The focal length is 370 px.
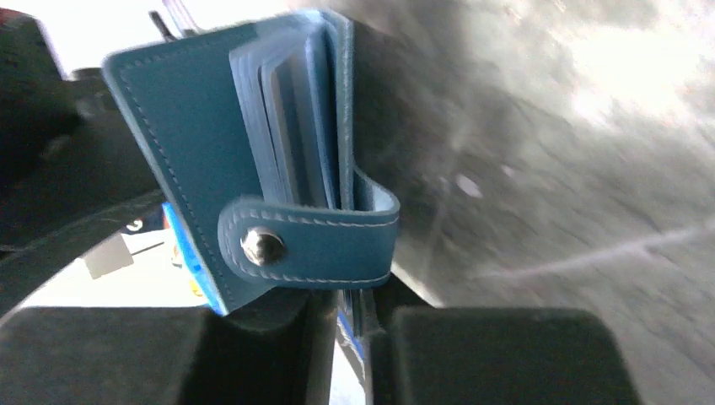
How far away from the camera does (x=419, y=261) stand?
13.9 centimetres

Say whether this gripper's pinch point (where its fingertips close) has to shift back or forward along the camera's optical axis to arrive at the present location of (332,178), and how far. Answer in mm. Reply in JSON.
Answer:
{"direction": "back", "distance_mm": 49}

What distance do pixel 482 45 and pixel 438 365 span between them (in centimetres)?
6.9

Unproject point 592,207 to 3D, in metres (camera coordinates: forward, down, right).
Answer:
(0.068, 0.001, 0.043)

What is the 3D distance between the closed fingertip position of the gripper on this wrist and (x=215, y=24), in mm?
265

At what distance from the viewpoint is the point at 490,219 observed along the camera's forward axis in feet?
0.31

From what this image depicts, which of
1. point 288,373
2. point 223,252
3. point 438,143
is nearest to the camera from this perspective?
point 288,373

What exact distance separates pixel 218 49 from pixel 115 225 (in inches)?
2.80

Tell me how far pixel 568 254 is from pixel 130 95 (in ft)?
0.36

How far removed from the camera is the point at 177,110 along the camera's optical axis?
96 mm

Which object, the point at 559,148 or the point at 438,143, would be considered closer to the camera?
the point at 559,148

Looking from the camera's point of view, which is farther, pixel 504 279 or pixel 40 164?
pixel 40 164

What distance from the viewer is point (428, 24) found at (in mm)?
88

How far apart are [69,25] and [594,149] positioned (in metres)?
0.70

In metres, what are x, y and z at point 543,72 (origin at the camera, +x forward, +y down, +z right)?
(0.067, -0.024, 0.033)

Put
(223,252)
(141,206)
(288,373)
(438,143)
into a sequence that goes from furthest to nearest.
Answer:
(141,206) > (438,143) > (223,252) > (288,373)

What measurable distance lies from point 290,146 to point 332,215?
2.5 cm

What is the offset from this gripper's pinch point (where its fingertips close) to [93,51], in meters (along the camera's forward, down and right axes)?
(0.410, -0.250, -0.413)

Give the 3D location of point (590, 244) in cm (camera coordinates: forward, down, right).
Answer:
(7.2, 0.9, 4.5)

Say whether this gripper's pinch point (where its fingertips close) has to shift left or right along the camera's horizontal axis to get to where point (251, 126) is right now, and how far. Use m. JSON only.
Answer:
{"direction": "left", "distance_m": 0.024}

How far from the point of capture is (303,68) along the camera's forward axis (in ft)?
0.30

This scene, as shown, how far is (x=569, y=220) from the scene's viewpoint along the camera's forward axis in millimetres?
74

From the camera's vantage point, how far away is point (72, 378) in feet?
0.10

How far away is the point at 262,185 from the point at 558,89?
0.08 meters

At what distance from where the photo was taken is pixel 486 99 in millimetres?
82

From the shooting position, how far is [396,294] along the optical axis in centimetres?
8.8
